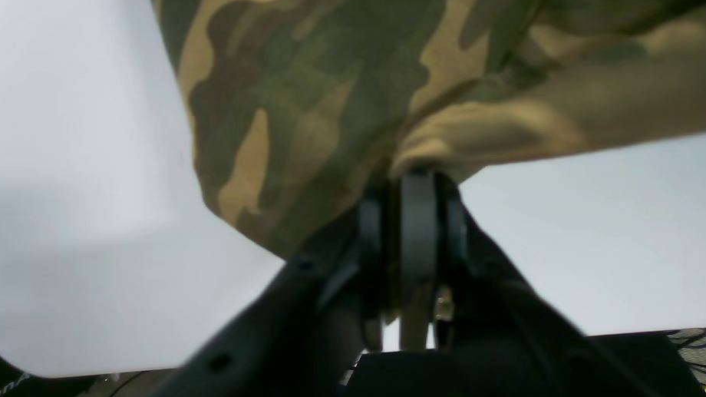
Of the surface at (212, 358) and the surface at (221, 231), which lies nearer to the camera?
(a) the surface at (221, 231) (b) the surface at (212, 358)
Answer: (b)
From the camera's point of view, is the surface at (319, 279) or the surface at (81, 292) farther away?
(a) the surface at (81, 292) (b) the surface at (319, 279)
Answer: (a)
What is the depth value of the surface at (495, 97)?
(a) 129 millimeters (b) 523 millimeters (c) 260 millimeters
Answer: (a)
